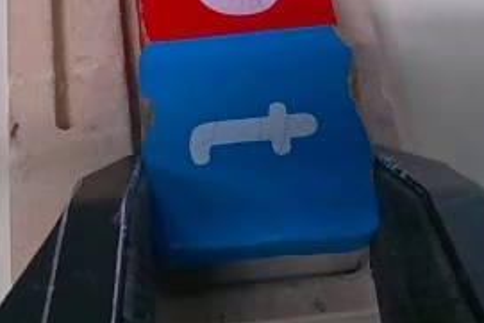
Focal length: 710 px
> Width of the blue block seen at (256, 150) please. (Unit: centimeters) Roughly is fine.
3 centimeters
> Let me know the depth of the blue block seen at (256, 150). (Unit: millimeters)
92 millimeters
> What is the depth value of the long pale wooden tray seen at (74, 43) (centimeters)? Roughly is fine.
12 centimeters
